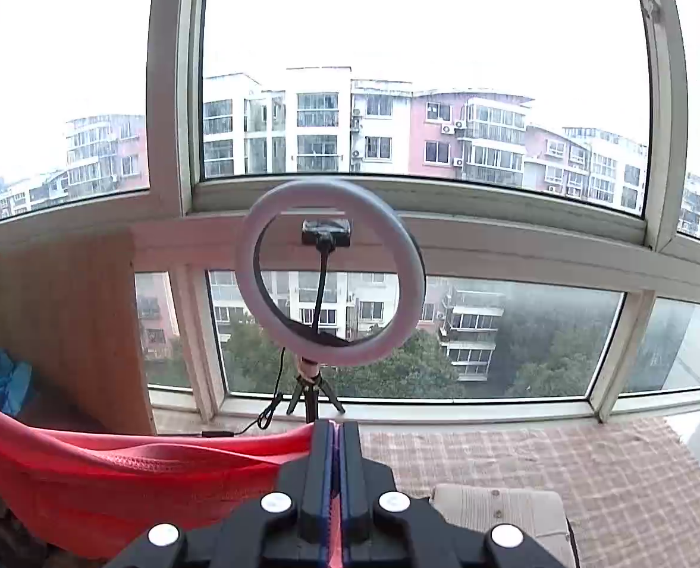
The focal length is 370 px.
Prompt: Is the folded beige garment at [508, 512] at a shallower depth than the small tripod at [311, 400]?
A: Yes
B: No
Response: A

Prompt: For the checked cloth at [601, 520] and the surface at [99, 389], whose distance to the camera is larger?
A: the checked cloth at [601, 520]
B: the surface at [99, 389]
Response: B

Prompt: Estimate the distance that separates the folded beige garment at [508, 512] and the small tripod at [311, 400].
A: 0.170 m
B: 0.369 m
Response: B

